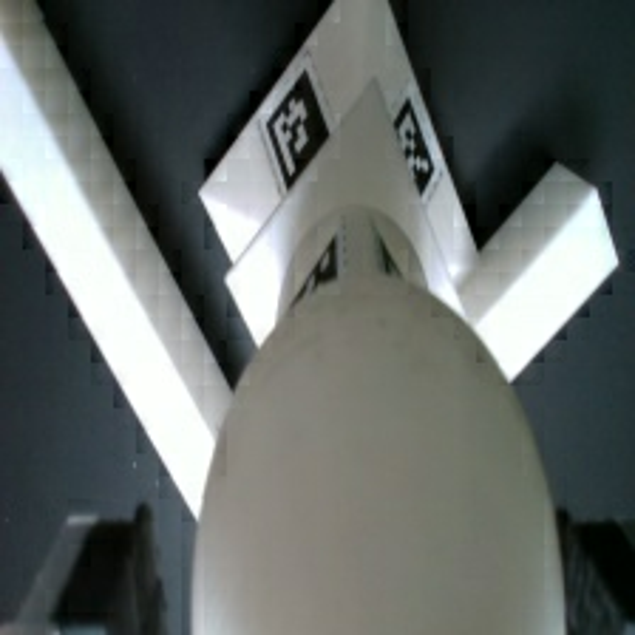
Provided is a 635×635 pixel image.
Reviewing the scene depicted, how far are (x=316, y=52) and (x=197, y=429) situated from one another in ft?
0.314

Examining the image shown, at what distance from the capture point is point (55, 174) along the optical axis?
158 millimetres

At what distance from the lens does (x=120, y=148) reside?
187mm

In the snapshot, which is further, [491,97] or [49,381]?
[49,381]

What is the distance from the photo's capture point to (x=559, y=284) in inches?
6.64

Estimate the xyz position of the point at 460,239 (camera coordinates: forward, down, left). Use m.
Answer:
(0.185, -0.017, -0.057)

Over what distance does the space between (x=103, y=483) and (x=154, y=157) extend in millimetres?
96

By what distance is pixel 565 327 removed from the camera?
20.7 centimetres

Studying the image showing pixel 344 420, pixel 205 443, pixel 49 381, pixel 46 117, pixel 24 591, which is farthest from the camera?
pixel 24 591

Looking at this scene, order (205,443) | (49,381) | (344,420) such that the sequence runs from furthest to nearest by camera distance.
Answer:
1. (49,381)
2. (205,443)
3. (344,420)

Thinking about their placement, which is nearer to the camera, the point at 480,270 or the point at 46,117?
the point at 46,117

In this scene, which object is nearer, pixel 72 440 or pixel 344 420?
pixel 344 420

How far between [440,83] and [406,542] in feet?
0.496

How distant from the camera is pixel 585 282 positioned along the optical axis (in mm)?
169

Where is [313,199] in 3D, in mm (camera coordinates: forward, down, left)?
(128, -18, 3)

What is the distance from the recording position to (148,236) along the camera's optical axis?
190 mm

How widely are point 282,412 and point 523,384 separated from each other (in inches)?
7.09

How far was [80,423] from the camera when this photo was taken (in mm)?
212

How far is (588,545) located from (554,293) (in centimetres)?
10.6

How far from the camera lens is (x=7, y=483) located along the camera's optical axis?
21.8cm

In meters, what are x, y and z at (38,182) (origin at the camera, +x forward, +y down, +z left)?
(0.159, -0.026, 0.100)

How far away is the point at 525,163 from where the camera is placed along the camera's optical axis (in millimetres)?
192

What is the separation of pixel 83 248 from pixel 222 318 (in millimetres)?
59
